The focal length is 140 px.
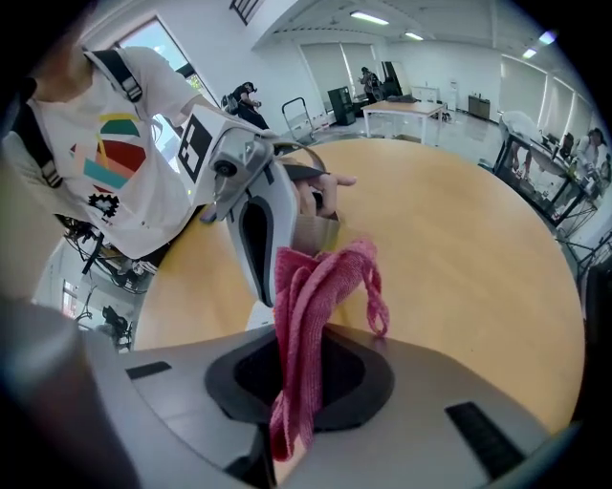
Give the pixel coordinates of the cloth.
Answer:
[316, 287]

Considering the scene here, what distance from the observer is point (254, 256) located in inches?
4.39

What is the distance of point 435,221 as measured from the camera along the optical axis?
127mm
